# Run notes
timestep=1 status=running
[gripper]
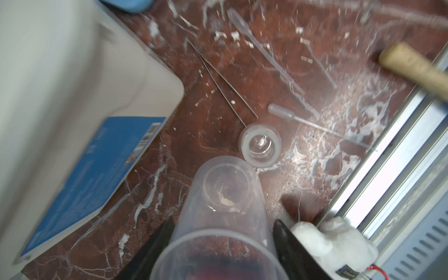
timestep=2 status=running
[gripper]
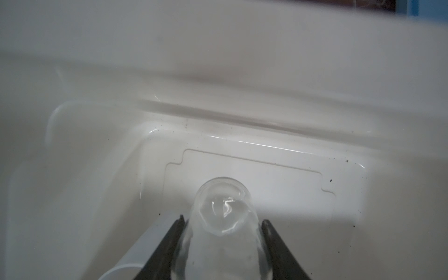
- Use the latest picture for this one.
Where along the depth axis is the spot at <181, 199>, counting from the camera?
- ~204 millimetres
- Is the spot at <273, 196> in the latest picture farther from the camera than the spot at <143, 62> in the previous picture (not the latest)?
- yes
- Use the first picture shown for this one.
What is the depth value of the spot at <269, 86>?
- ~213 millimetres
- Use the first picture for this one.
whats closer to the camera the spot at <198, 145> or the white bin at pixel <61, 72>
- the white bin at pixel <61, 72>
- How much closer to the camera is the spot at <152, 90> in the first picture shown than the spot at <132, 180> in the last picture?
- 51 millimetres
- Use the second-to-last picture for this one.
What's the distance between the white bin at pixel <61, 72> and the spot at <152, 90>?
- ~83 millimetres
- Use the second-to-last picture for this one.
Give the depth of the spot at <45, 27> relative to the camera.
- ~65 millimetres
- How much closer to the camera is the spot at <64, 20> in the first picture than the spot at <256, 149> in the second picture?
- 124 millimetres
